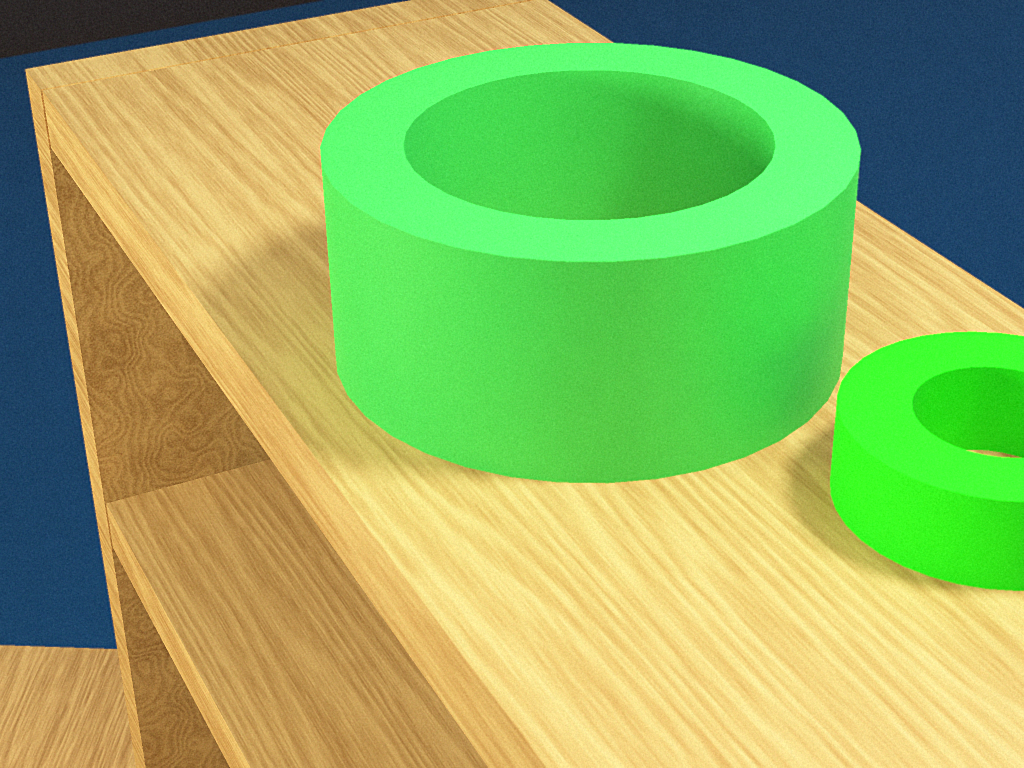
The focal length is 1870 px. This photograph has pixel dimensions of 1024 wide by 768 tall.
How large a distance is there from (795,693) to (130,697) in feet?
1.327

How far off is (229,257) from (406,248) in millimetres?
108

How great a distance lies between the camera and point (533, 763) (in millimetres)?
299

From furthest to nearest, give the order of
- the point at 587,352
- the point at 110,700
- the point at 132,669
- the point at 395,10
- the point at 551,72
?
1. the point at 110,700
2. the point at 132,669
3. the point at 395,10
4. the point at 551,72
5. the point at 587,352

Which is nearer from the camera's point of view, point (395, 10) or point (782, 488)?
point (782, 488)

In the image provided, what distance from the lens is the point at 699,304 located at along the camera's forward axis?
0.345 metres

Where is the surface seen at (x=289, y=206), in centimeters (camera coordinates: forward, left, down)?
(47.0, 5.6, -4.5)

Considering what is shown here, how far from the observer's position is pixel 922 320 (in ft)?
1.360

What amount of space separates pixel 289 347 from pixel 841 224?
12.3cm

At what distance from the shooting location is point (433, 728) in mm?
516

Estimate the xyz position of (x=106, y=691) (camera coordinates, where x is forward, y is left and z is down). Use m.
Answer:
(0.780, 0.169, 0.128)

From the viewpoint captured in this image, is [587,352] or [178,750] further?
[178,750]

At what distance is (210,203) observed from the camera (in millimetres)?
472

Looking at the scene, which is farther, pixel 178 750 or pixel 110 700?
pixel 110 700

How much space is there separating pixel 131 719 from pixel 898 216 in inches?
88.45

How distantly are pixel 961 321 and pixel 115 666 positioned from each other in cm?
48.4

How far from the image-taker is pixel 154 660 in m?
0.651

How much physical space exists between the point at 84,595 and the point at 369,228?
173.2cm

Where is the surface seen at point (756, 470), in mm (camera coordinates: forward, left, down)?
(364, -48, 17)

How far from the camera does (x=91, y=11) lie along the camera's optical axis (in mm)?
3426

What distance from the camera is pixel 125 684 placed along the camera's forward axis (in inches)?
26.27

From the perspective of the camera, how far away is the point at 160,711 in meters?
0.663

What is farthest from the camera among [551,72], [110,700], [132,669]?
[110,700]
